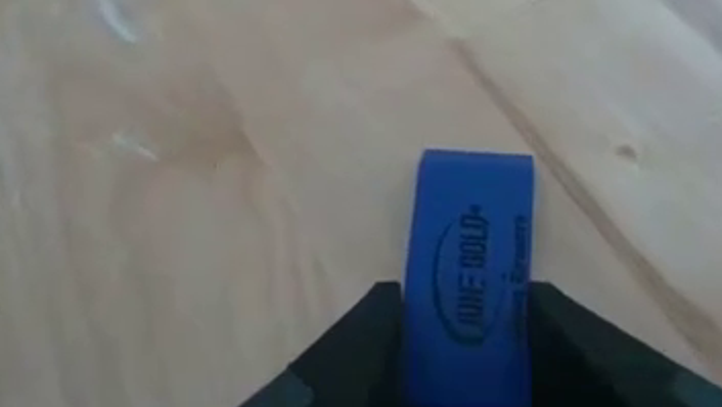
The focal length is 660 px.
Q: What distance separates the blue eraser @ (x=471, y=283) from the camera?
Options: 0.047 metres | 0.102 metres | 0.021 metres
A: 0.102 metres
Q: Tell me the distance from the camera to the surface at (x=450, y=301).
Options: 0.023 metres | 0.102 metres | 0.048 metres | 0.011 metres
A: 0.102 metres
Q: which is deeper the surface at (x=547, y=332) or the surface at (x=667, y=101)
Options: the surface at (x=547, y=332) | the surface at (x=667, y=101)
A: the surface at (x=667, y=101)
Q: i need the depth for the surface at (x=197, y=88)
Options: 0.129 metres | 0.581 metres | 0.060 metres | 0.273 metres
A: 0.129 metres
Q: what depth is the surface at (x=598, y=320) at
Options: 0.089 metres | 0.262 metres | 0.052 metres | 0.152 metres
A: 0.089 metres
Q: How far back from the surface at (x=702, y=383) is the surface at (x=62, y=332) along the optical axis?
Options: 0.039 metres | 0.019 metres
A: 0.039 metres
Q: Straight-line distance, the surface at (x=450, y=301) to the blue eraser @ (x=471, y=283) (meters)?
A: 0.004 metres
